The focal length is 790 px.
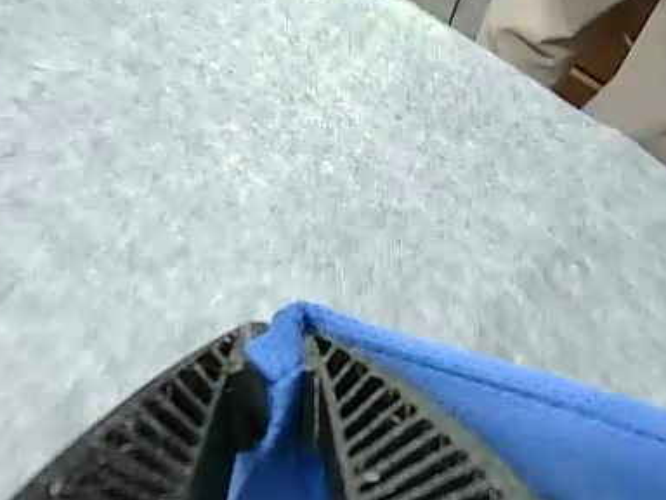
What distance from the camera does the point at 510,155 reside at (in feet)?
1.485

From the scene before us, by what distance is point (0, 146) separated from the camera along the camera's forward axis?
1.418ft

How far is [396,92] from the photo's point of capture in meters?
0.471

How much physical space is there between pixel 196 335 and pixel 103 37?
0.692ft

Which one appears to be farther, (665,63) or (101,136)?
(665,63)

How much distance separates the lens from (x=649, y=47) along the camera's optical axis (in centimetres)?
77.4

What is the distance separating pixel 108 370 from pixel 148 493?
0.960 ft

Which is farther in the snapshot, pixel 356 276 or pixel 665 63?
pixel 665 63

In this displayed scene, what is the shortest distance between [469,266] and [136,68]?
229 millimetres

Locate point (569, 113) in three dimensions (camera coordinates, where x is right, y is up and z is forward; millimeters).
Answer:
(141, 81, 472)

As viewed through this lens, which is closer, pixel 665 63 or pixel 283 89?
pixel 283 89

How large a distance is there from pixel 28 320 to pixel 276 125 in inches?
6.75

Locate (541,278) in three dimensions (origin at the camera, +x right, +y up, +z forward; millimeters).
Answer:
(108, -15, 413)

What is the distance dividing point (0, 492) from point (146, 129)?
8.04 inches

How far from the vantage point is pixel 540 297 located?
1.338ft

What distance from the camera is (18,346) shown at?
14.71 inches

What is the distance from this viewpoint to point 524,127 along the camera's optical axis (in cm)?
46.4

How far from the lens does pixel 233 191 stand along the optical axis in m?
0.428

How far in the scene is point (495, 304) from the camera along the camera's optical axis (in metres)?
0.404

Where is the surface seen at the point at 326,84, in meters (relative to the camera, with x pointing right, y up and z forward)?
(-0.004, 0.100, 0.471)

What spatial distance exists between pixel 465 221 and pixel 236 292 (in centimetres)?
13.0
